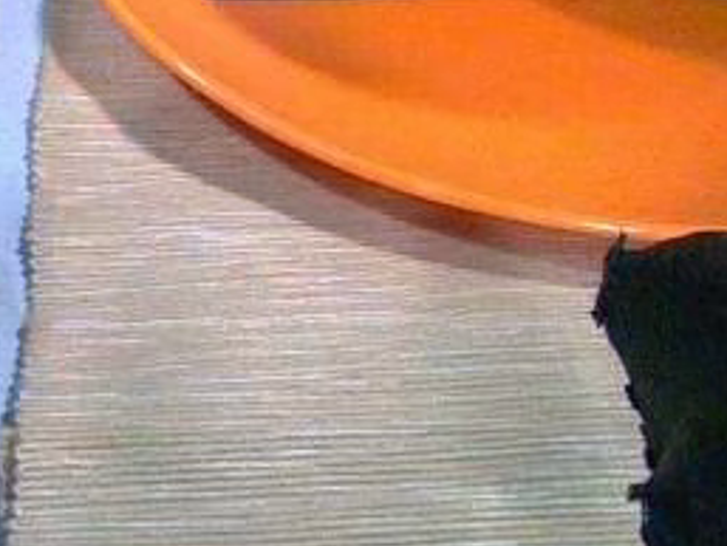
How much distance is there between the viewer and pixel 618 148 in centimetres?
22.2

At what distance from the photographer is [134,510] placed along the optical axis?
16.8cm

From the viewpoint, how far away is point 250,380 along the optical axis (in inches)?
7.29

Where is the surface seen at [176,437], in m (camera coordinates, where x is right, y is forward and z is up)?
(-0.029, 0.177, -0.025)

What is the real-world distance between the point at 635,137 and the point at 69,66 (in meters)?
0.114

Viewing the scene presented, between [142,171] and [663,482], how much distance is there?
0.139 m

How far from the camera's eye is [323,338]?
19.2 centimetres

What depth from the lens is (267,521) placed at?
16.9cm

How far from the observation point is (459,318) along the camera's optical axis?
0.197m

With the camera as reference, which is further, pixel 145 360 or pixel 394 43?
pixel 394 43

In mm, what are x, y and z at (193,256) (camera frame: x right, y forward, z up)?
(-30, 202, 3)

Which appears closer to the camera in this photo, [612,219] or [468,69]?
[612,219]

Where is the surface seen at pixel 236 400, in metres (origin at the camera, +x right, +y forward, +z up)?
(-0.021, 0.182, -0.020)

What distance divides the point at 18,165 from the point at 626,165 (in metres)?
0.115

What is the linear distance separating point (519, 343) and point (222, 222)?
56mm

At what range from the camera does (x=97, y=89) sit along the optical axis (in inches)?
9.05

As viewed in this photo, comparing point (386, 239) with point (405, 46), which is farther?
point (405, 46)

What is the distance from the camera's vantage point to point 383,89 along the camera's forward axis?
229 millimetres

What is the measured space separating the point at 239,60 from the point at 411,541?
100mm

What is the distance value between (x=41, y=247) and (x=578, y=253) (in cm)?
9.5

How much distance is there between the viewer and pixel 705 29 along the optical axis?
250 millimetres
